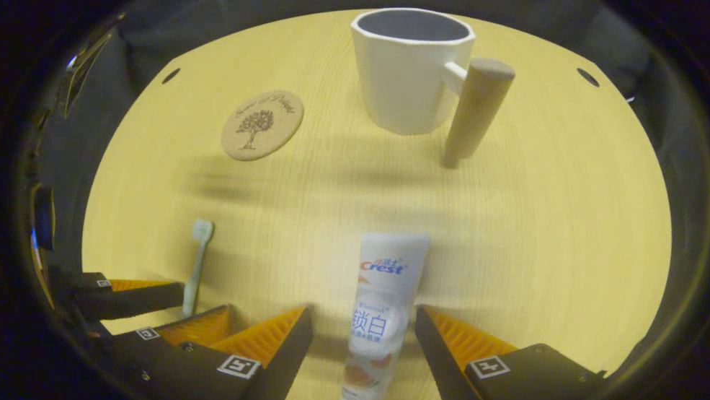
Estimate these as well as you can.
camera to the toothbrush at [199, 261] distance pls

6.7 in

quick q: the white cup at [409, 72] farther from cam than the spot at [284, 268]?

Nope

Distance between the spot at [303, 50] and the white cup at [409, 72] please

8.6 in

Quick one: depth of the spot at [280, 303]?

6.0 in

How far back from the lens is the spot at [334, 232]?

6.5 in

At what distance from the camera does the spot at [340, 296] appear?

5.9 in

